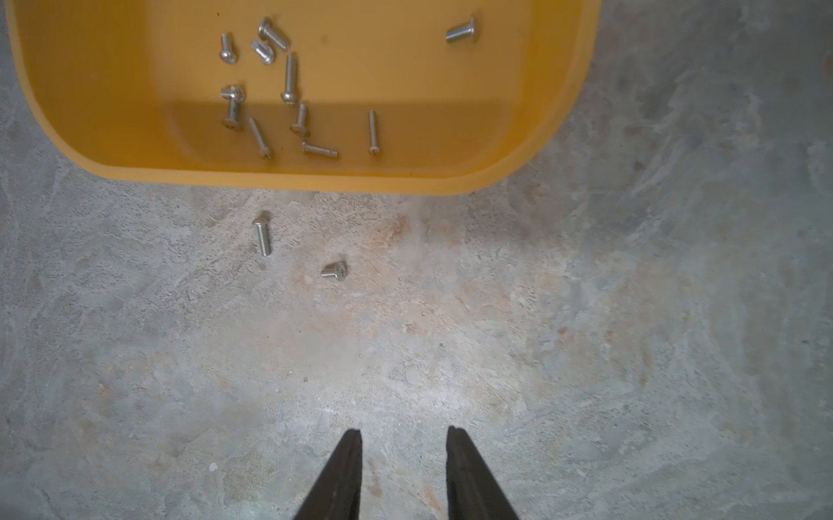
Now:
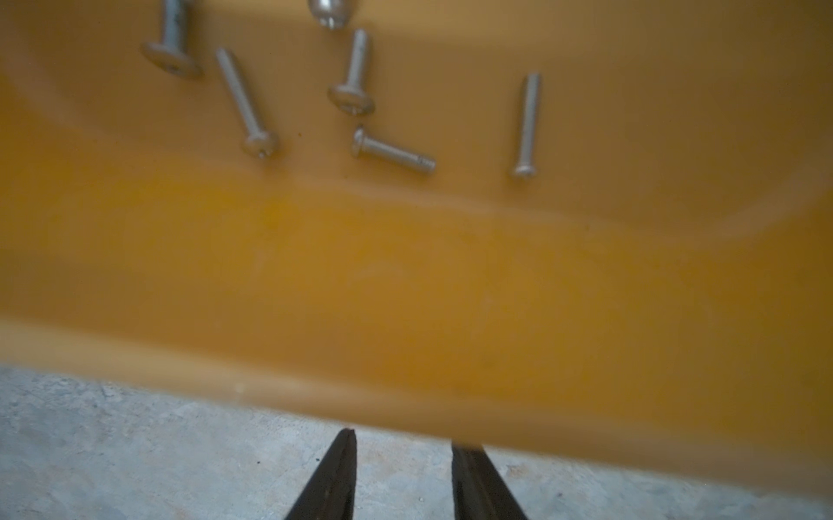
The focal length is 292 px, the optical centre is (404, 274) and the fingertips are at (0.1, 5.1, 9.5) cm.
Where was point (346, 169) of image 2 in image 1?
[302, 161]
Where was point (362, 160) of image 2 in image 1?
[308, 156]
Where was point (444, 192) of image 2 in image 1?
[344, 165]
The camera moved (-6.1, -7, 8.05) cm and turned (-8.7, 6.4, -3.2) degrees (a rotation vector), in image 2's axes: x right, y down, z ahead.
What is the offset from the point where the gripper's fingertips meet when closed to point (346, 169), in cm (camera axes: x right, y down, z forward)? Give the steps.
Same point in image 1: (302, 161)
Lens distortion: small
With the camera's turn undone = (302, 161) rotated by (8.7, -6.4, 3.2) degrees = (263, 92)
Parallax in x = 263 − 346 = -83 px
Pixels from centre = 263 − 404 = -141 px
Depth = (focal length × move right − pixels from centre × move ahead) / parallax = (292 × (-6.1) − (-141) × 8.05) / (-83) = (-1781.2 − (-1135.05)) / (-83) = -646.15 / (-83) = 7.8 cm
Right of the camera ≈ -1.5 cm
Down from the camera ≈ -2.6 cm
From the fingertips = (right, down, depth) − fingertips = (-1.5, -2.6, 7.8) − (0.1, 5.1, 9.5) = (-1.6, -7.7, -1.7) cm
Would the fingertips close on that exact spot? no
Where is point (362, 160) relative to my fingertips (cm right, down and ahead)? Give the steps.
Same point in image 1: (308, 156)
Lens distortion: small
With the camera's turn undone = (308, 156) rotated by (8.7, -6.4, 3.2) degrees = (270, 86)
Parallax in x = 270 − 362 = -92 px
Pixels from centre = 270 − 404 = -134 px
Depth = (focal length × move right − pixels from centre × move ahead) / parallax = (292 × (-6.1) − (-134) × 8.05) / (-92) = (-1781.2 − (-1078.7)) / (-92) = -702.5 / (-92) = 7.6 cm
Right of the camera ≈ -1.1 cm
Down from the camera ≈ -2.8 cm
From the fingertips = (right, down, depth) − fingertips = (-1.1, -2.8, 7.6) − (0.1, 5.1, 9.5) = (-1.2, -7.9, -1.9) cm
Would the fingertips close on that exact spot? no
